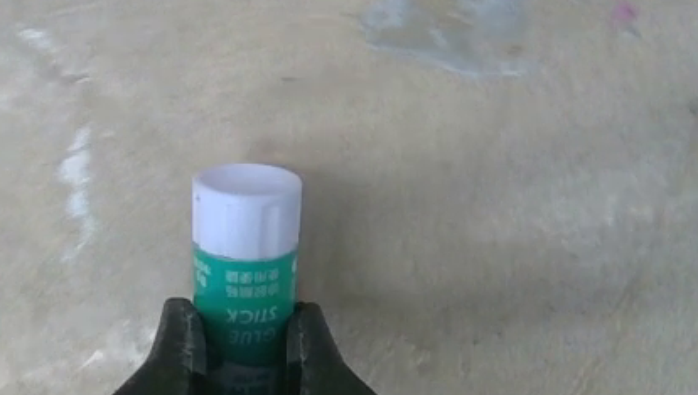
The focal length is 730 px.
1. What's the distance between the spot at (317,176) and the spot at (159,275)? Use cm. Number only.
4.1
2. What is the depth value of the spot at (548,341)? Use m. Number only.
0.162
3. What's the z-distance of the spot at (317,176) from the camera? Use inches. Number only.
5.9
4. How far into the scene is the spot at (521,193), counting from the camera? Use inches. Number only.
6.0
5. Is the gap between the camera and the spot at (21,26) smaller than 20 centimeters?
yes
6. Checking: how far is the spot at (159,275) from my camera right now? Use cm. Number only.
15.6
